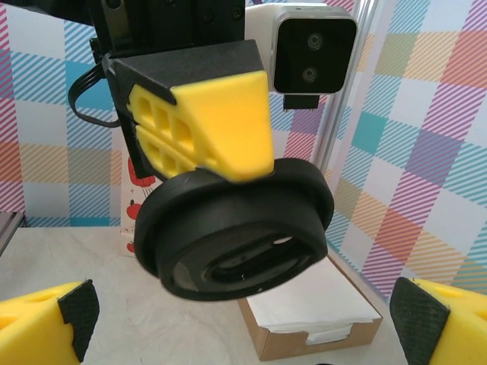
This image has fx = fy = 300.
Query: The napkin box at (319,334) sits on which side of the fingers, left or right?
A) right
B) left
Result: A) right
Query: Up or down from the gripper's aim in the wrist cam: how far to the napkin box at (319,334)?
A) 32 centimetres down
B) 32 centimetres up
Result: A) 32 centimetres down
Query: How far are the fingers' ends from the lid at (229,228)? Use centimeters. Roughly is fine.
Result: 2 centimetres.
Query: The napkin box at (319,334): how far in front of the fingers, along the direction the hand points?
A) 43 centimetres
B) 23 centimetres
Result: B) 23 centimetres
